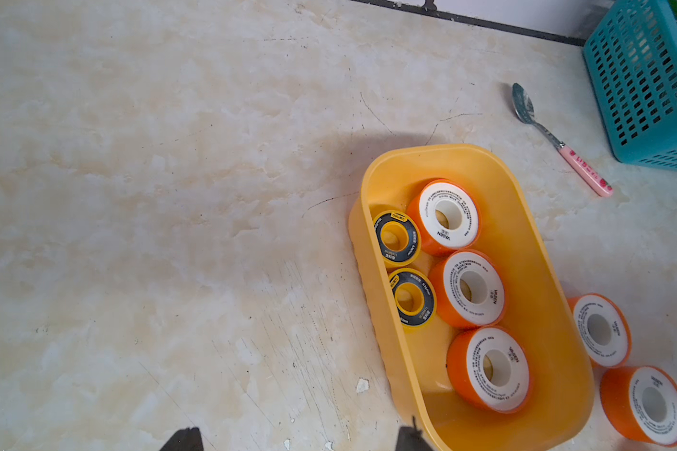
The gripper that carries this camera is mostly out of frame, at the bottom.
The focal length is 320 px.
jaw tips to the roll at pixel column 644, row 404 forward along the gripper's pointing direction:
0.166 m
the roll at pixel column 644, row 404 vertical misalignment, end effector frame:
Down: 0.172 m
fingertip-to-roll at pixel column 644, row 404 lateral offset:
Right: 0.353 m
